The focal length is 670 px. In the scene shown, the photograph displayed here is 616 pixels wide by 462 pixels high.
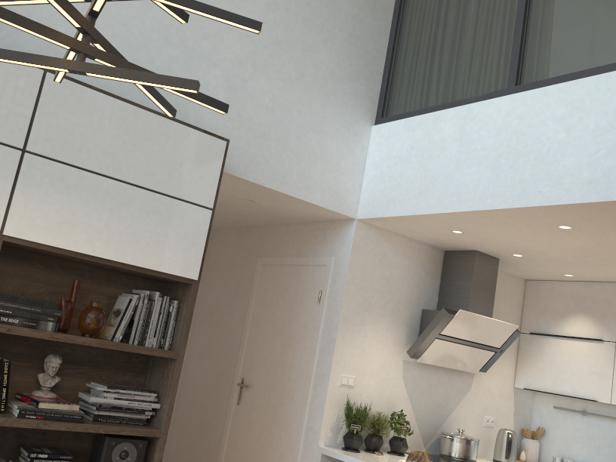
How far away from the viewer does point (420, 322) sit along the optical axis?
5070 mm

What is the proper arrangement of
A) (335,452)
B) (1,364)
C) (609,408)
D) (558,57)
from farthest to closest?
1. (609,408)
2. (335,452)
3. (558,57)
4. (1,364)

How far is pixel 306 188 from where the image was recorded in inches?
175

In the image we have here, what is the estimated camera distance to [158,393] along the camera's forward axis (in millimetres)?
3533

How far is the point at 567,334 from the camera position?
550cm

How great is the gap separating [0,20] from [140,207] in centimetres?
185

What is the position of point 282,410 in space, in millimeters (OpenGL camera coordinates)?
(-180, -1283, -4813)

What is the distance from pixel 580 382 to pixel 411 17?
3139mm

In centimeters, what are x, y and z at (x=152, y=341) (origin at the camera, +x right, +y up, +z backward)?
(-81, -57, -349)

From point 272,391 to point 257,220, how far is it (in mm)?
1368

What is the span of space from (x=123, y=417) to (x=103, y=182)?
1177 mm

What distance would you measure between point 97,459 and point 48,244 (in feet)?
3.63

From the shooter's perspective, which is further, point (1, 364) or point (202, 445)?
point (202, 445)

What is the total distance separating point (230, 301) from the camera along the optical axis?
5728 millimetres

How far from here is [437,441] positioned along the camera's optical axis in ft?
16.9

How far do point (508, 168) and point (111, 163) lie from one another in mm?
2159

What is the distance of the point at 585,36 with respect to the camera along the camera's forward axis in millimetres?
3659

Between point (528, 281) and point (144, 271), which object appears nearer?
point (144, 271)

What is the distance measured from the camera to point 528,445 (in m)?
5.68

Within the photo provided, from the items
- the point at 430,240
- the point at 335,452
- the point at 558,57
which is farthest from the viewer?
the point at 430,240

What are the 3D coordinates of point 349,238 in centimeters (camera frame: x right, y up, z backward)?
(29, -5, -472)

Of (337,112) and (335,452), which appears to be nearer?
(335,452)

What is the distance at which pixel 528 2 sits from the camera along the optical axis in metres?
4.04
